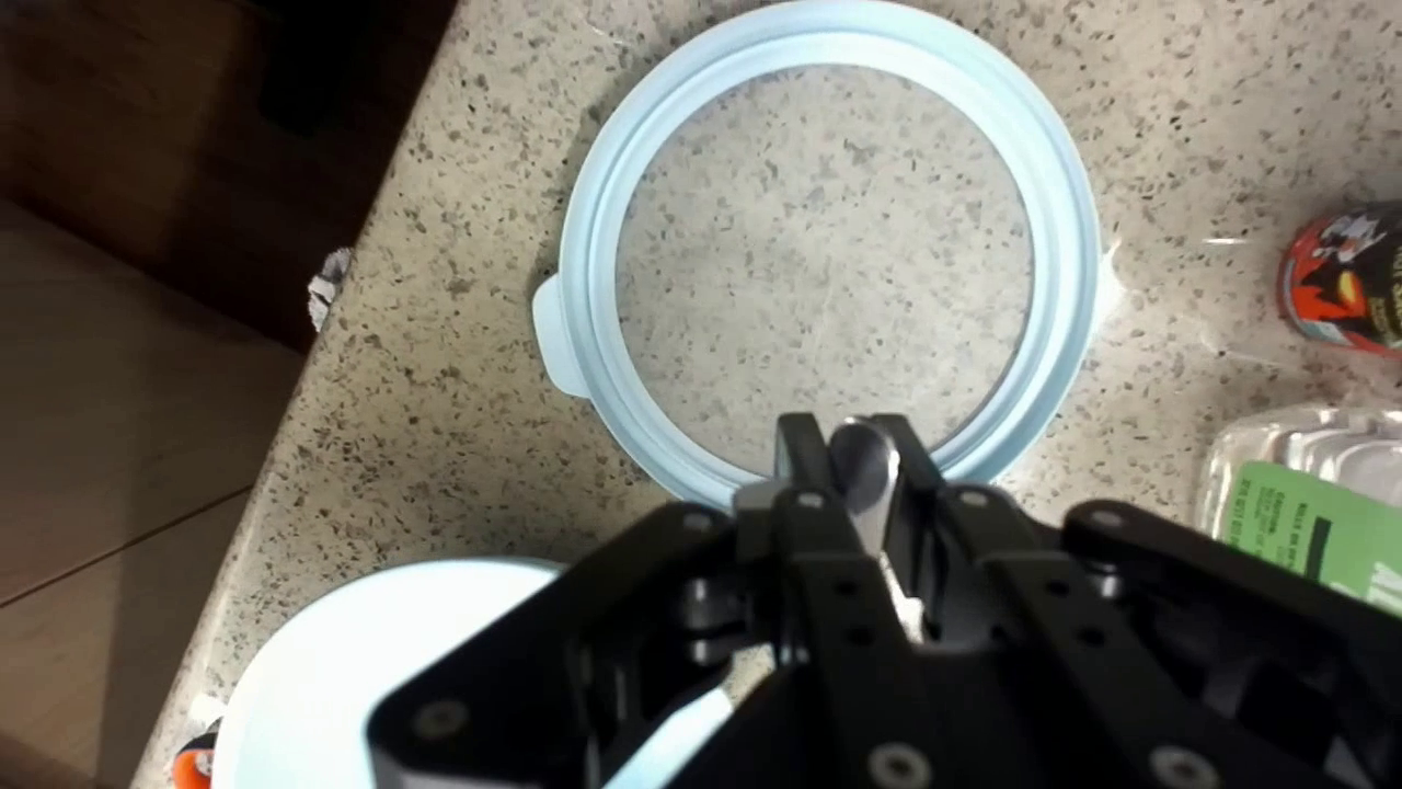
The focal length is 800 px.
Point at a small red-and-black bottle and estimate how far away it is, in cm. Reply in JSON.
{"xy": [1345, 281], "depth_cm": 24.8}
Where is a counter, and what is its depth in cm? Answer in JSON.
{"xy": [437, 461], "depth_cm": 32.3}
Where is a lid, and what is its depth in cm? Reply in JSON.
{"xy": [820, 252], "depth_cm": 29.5}
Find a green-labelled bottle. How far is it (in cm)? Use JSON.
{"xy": [1314, 525], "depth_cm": 24.4}
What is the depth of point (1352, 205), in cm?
28.0
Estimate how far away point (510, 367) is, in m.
0.313
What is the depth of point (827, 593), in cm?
9.8
